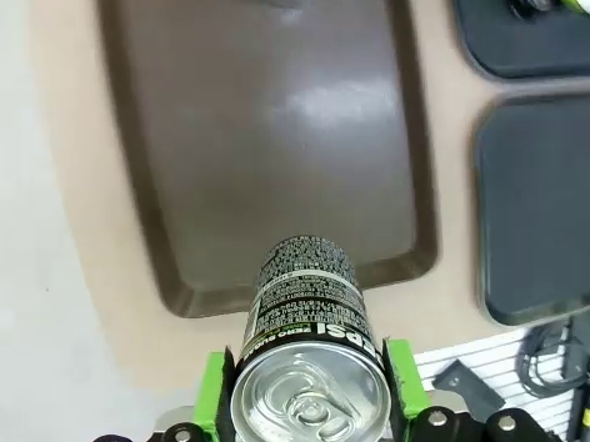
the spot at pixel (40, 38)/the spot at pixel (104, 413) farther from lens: the spot at pixel (104, 413)
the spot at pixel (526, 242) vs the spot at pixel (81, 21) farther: the spot at pixel (526, 242)
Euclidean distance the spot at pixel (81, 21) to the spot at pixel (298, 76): 22.3 centimetres
